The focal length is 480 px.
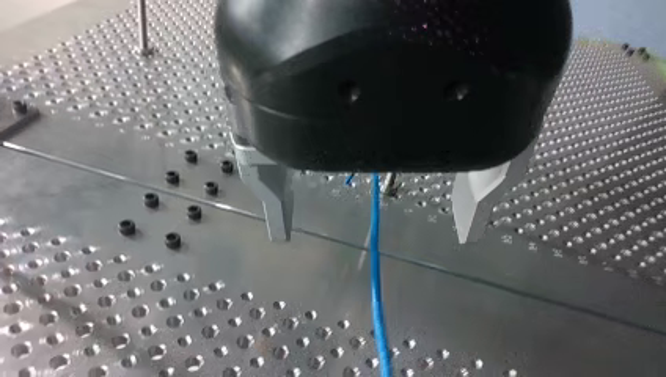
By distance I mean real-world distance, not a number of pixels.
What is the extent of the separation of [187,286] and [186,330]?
1.23 inches

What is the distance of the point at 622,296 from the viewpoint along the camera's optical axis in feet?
1.144

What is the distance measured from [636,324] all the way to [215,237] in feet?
0.960

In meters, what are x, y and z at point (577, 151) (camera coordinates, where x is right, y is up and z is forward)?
(0.259, 0.051, 0.518)

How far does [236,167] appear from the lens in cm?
38.2

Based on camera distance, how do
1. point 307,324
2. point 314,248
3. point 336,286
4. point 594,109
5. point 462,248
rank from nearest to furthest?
point 307,324
point 336,286
point 314,248
point 462,248
point 594,109

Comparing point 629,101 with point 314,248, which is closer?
point 314,248

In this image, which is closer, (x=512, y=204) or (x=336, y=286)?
(x=336, y=286)

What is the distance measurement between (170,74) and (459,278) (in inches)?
13.53

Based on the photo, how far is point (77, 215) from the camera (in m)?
0.310

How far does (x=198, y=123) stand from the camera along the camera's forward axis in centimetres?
42.2

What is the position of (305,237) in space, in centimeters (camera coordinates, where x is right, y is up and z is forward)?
(-2.2, -2.7, 33.4)

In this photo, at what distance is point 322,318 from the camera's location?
0.283 metres

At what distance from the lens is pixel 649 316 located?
1.106ft

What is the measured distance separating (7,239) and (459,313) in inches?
11.03

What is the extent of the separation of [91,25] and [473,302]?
0.495 meters

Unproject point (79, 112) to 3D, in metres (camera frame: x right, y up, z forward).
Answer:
(-0.215, 0.073, 0.401)

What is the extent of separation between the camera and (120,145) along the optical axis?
14.81 inches

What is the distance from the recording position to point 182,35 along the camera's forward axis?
0.560m

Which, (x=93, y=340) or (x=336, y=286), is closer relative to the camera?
(x=93, y=340)

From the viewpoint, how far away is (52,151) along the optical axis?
0.355 m

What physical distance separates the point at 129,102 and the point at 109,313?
0.761 feet

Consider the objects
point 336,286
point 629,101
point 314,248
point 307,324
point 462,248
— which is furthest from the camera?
point 629,101
